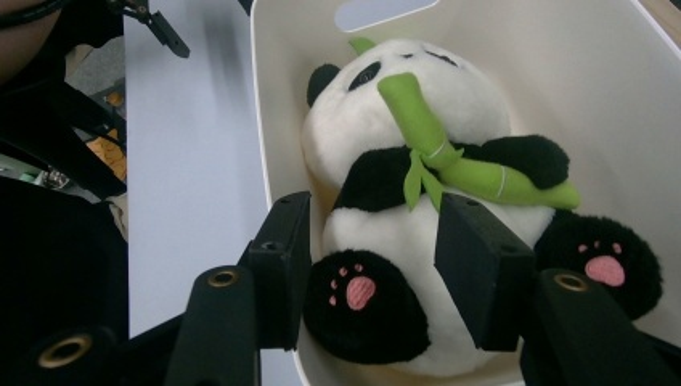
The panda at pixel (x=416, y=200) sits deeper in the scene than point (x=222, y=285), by 9.4 centimeters.
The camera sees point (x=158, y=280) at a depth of 32.1 centimeters.
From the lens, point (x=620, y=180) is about 19.6 centimeters away.
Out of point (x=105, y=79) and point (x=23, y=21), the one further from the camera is point (x=105, y=79).
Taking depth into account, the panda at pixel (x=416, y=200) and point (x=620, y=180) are 13.0 centimeters apart.
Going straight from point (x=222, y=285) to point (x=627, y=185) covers 22.2 centimeters.
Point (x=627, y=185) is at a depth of 19.2 centimeters.
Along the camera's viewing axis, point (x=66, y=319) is 38.3 centimeters out.
